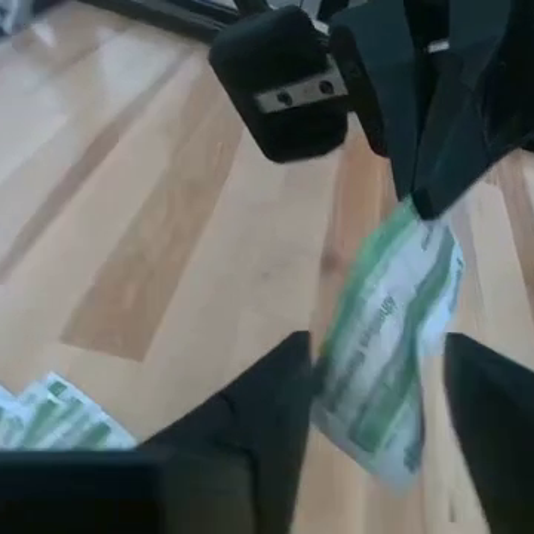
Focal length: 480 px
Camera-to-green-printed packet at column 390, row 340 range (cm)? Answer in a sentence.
It's about 10.7 cm away.

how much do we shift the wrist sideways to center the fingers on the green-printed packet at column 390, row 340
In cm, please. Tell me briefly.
Something like 0.2 cm right.

